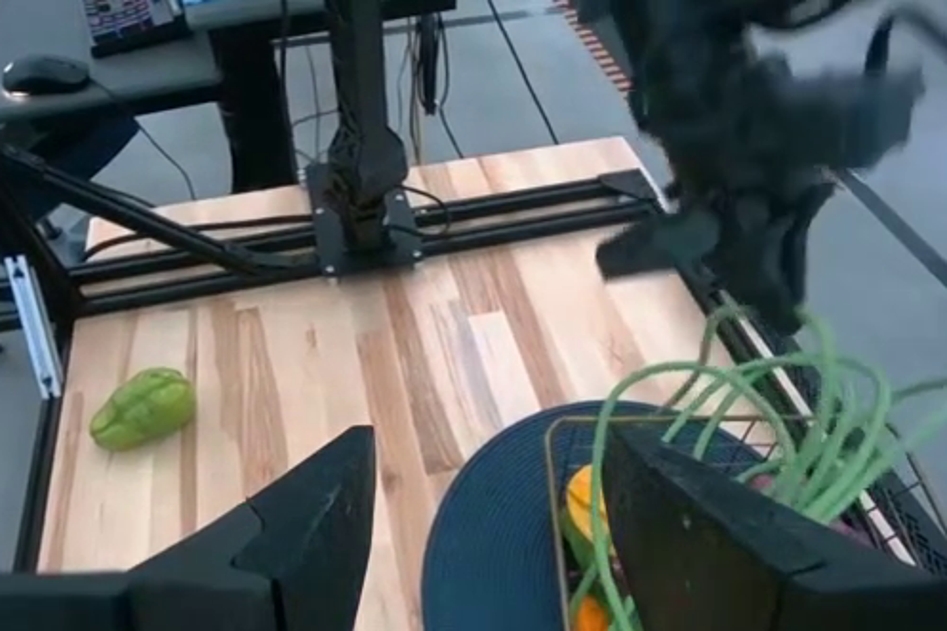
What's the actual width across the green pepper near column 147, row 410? ~6.4 cm.
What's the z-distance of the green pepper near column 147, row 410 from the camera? ~61.1 cm.
